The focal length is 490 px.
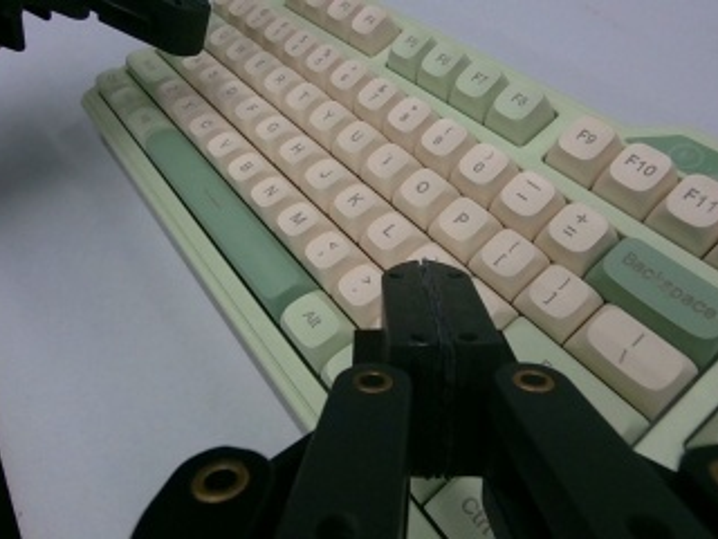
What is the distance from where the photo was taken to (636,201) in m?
0.140

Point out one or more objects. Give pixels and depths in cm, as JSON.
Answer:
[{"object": "keyboard", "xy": [443, 169], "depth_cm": 16.8}]

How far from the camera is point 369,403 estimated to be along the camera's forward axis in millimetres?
65

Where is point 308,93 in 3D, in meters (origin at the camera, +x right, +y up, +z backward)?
(-0.021, 0.074, -0.205)

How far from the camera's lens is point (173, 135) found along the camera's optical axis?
8.56 inches

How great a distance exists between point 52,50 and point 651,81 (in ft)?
1.240

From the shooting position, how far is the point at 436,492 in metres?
0.117

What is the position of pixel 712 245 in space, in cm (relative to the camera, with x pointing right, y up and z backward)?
(9.8, 0.7, -13.0)

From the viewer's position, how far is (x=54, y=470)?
0.571ft

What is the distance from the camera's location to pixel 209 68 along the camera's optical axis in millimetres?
234

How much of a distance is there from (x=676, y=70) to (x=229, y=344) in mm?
222

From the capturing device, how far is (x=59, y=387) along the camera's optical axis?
0.193 meters

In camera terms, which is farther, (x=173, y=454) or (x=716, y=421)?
(x=173, y=454)

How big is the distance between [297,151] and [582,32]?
0.158 m

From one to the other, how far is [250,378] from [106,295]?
0.084 m

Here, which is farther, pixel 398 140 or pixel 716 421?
pixel 398 140

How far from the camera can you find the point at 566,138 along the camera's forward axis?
0.503 ft
